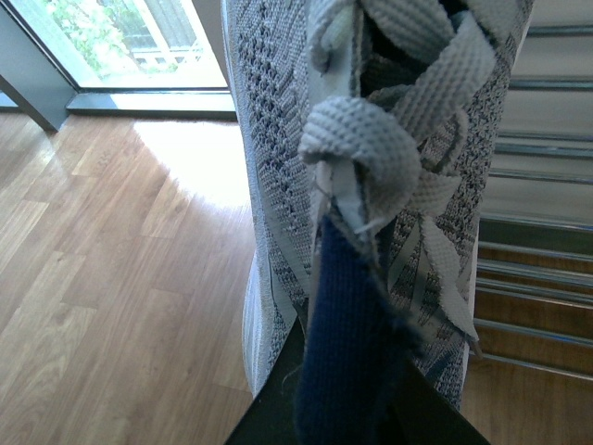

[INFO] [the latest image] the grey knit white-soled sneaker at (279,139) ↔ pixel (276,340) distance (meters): 0.052
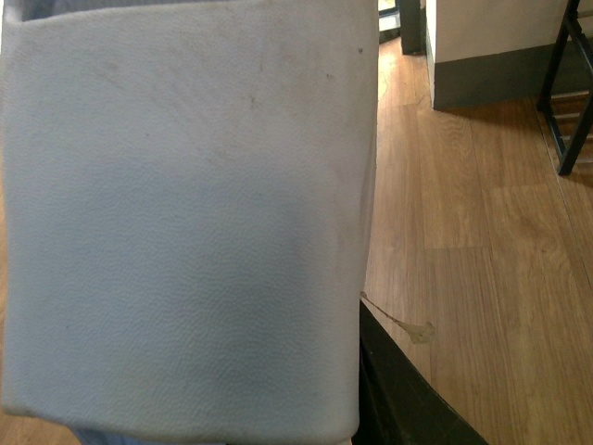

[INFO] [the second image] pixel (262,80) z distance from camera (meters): 0.061
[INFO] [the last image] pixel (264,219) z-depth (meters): 0.062
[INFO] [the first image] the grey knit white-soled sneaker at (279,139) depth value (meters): 0.088
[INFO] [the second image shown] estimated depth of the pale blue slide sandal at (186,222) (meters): 0.060
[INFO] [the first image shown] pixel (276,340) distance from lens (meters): 0.099
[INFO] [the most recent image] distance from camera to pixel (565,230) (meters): 0.558
